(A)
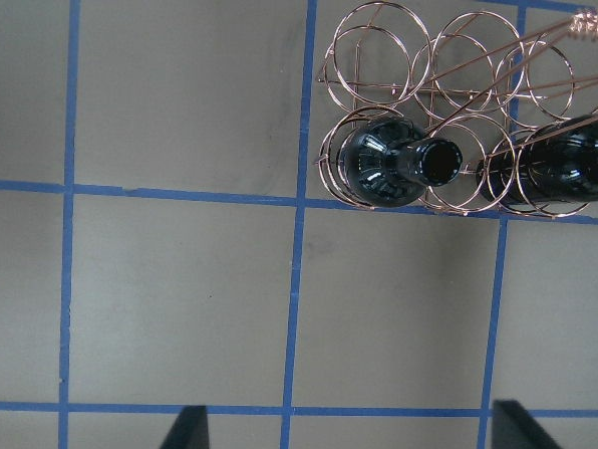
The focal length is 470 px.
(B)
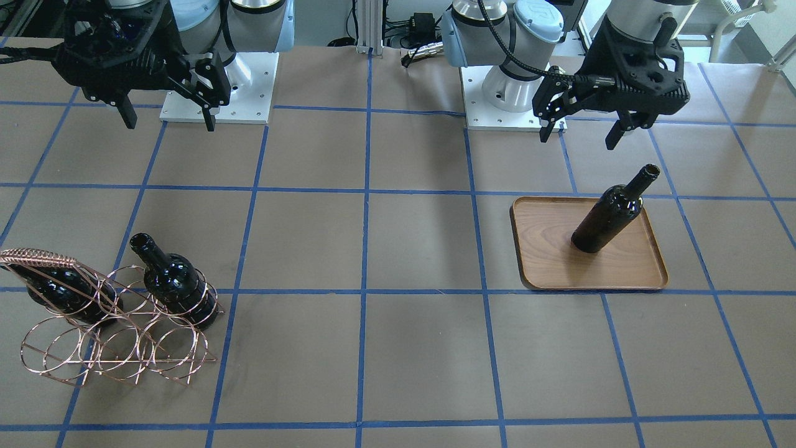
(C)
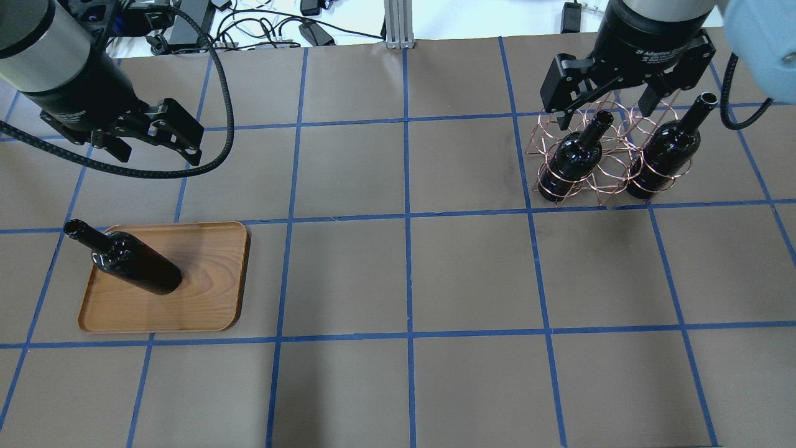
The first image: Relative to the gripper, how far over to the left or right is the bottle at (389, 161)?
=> Right: 4.1 cm
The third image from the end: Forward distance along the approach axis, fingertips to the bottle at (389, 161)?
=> 18.1 cm
